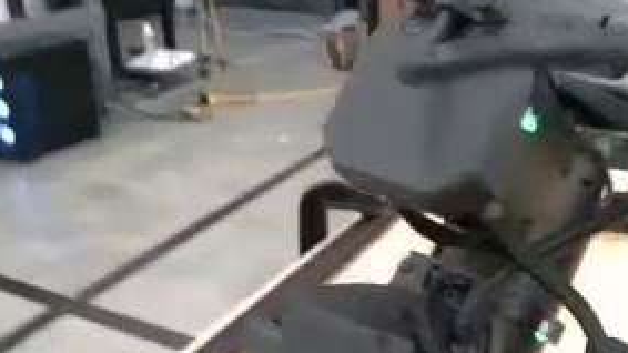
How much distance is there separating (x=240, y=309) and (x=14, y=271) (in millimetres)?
2156

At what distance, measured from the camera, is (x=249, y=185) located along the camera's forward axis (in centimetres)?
316.4

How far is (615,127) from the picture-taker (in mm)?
249

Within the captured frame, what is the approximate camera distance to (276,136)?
147.41 inches

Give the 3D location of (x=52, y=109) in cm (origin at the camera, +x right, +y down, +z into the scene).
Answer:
(-120.4, -29.9, 359.3)

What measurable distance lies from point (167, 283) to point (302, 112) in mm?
1890

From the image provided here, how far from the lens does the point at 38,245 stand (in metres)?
2.729

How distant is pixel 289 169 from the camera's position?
130.61 inches

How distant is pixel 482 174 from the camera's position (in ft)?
0.666

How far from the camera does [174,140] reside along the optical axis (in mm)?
3755

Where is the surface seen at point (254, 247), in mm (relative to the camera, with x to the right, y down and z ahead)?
(-208, 259, 2627)

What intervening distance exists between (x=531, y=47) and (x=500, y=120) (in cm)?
2.5

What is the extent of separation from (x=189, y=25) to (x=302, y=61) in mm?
837

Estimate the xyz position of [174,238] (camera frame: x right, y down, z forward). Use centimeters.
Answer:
(-50.5, 23.4, 273.4)

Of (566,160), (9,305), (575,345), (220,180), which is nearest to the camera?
(566,160)

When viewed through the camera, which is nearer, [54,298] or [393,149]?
[393,149]

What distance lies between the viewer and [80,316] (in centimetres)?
226.9

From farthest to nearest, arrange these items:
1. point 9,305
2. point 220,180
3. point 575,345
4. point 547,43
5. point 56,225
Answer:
point 220,180
point 56,225
point 9,305
point 575,345
point 547,43

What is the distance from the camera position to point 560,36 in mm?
214

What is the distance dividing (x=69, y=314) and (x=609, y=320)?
6.458 ft

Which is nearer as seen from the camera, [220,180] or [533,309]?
[533,309]

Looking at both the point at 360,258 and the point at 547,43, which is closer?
the point at 547,43

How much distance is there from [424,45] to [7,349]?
2166mm
